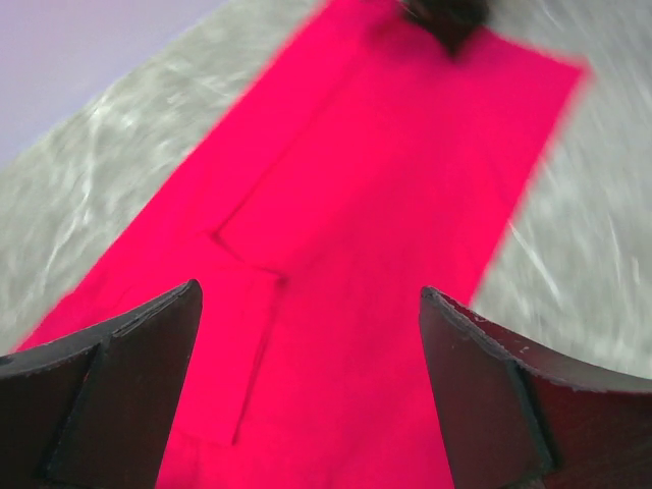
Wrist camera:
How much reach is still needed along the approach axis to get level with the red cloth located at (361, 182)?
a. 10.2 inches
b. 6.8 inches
a.
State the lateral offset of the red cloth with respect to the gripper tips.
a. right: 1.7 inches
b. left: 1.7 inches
a.
